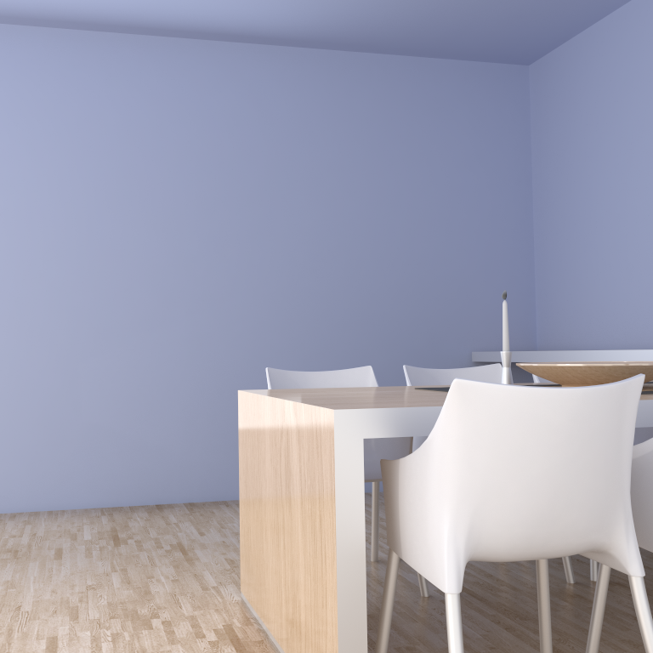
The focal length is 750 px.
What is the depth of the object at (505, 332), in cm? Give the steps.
Opposite edges: (504, 291), (507, 384)
True size ~ 33.9 cm
Size in pixels = sqrt((507 - 504)**2 + (384 - 291)**2) = 93 px
Distance = focal length * true size / size in pixels = 750 * 33.9 / 93 = 273.4 cm
